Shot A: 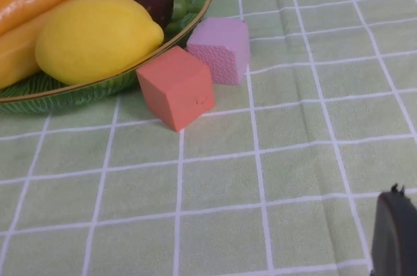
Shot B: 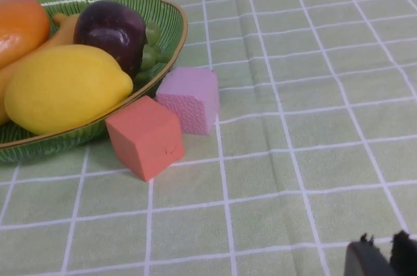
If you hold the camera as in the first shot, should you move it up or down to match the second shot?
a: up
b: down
a: up
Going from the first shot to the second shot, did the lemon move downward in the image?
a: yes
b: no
a: yes
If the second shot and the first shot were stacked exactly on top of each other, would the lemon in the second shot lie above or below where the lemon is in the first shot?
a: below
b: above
a: below
